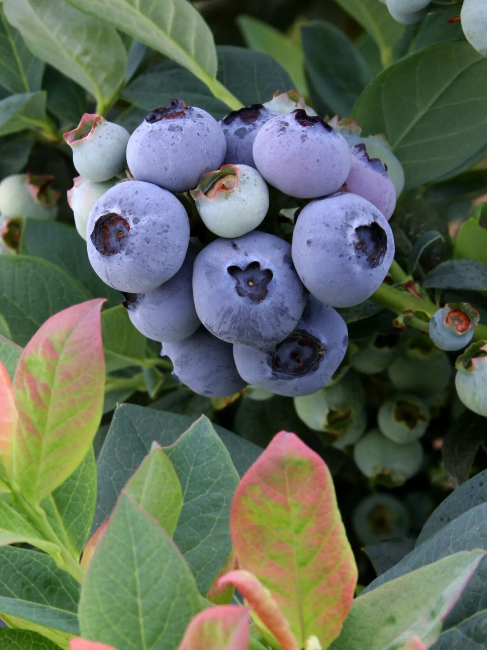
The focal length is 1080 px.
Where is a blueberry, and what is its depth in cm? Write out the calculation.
Position in the image: (247, 290)
Opposite edges: (212, 242), (283, 338)
Span in the image = √((283 − 212)² + (338 − 242)²) = 119 px
Physical span ≈ 1.8 cm
Depth = focal length × physical span ÷ span in the image = 1080 × 1.8 ÷ 119 = 16.3 cm
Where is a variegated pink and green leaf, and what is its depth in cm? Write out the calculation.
Position in the image: (57, 398)
Opposite edges: (36, 502), (78, 305)
Span in the image = √((78 − 36)² + (502 − 305)²) = 201 px
Physical span ≈ 2.8 cm
Depth = focal length × physical span ÷ span in the image = 1080 × 2.8 ÷ 201 = 15.0 cm
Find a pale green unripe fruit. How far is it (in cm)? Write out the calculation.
Position in the image: (231, 200)
Opposite edges: (199, 214), (267, 185)
Span in the image = √((267 − 199)² + (214 − 185)²) = 74 px
Physical span ≈ 1.1 cm
Depth = focal length × physical span ÷ span in the image = 1080 × 1.1 ÷ 74 = 16.1 cm
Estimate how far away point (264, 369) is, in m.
0.179
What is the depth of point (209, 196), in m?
0.165
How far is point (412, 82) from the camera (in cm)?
21.1
